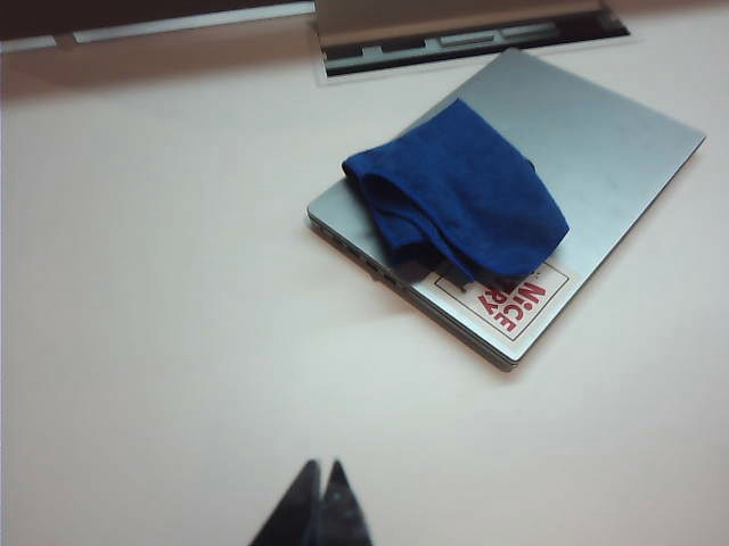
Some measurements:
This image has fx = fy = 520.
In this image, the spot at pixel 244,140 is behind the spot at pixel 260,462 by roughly 19 centimetres.
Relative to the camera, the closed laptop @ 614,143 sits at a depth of 49 centimetres.
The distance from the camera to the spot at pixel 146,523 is 34 centimetres.
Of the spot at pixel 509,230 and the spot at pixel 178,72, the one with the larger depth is the spot at pixel 178,72.
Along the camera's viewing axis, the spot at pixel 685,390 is 38 centimetres out.
